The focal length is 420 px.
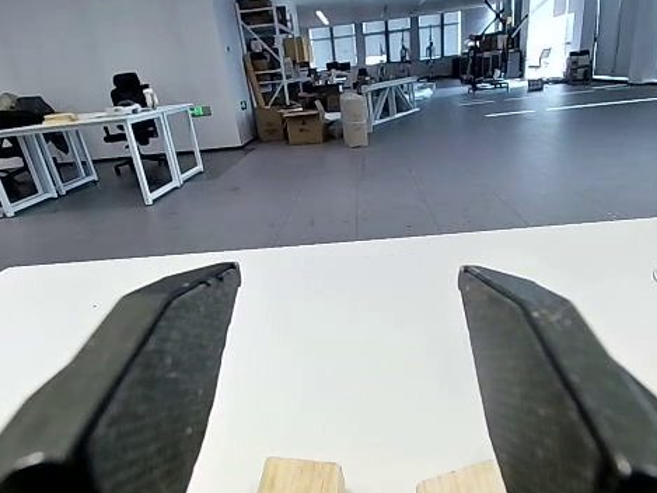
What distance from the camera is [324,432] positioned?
231mm

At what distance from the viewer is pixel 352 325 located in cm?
32.2

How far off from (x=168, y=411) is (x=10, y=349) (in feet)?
1.225

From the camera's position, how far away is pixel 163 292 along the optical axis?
7.5 centimetres

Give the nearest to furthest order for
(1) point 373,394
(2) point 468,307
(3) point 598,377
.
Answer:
(3) point 598,377 < (2) point 468,307 < (1) point 373,394

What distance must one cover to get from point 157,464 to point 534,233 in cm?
43.8

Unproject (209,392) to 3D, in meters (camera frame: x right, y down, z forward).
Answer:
(-0.023, 0.029, 0.085)

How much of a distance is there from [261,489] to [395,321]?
0.165 metres

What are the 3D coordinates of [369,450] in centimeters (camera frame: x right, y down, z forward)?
(2.1, 10.5, 21.6)

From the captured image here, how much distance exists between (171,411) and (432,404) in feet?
0.656

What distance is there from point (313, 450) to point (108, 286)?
312 millimetres

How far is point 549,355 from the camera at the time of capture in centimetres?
5.9

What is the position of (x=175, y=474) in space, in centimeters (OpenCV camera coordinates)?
(-2.4, 3.7, 6.9)

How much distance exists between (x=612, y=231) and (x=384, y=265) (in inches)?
9.22

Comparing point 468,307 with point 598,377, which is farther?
point 468,307

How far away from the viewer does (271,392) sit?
0.267 metres

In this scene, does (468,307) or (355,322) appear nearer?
(468,307)

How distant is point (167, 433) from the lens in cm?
6.7

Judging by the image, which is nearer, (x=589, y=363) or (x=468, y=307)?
(x=589, y=363)

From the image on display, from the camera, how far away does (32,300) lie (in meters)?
0.433

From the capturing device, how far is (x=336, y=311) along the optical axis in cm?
34.1

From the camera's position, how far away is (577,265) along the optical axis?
360 mm

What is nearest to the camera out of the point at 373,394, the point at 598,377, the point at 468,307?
the point at 598,377
